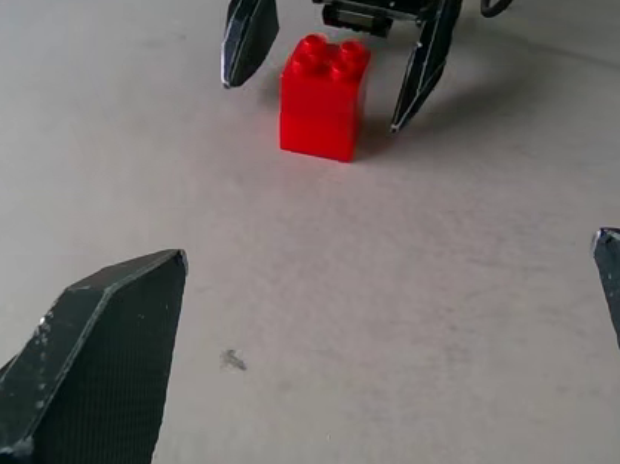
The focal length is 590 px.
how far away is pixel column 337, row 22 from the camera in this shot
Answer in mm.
299mm.
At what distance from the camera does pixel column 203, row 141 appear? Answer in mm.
255mm.
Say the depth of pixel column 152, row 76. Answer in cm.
29.0cm.
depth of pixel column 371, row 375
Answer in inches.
7.0in.
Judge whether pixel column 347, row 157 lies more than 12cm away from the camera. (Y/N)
Y.
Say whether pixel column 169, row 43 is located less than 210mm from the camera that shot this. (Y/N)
N.
